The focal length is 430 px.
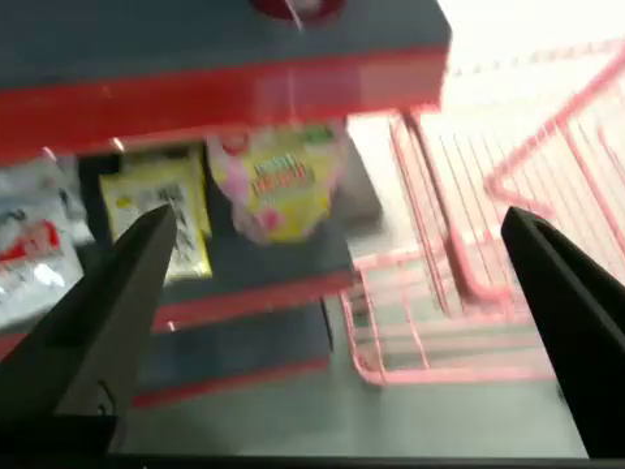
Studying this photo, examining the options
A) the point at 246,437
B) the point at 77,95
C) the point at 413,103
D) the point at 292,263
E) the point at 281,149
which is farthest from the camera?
the point at 246,437

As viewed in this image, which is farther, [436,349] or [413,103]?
[436,349]

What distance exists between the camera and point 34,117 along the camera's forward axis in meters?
0.235

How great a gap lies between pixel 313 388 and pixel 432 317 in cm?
37.0

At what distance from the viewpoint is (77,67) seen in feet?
0.759

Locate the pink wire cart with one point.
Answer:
(461, 375)

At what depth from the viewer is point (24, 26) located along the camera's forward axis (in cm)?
24.5

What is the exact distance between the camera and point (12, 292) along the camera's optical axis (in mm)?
568

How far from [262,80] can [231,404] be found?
3.053 ft

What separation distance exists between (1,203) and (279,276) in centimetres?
40.3

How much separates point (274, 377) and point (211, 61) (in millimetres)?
855

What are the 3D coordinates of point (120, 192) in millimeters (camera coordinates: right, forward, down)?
(-287, 633, -63)

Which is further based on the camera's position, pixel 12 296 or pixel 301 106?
pixel 12 296

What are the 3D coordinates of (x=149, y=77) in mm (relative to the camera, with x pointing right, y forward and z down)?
(-92, 238, -88)

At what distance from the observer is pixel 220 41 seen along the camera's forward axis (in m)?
0.248

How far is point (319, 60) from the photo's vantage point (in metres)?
0.254

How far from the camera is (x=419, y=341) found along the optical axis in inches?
43.74

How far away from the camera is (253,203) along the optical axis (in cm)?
56.5
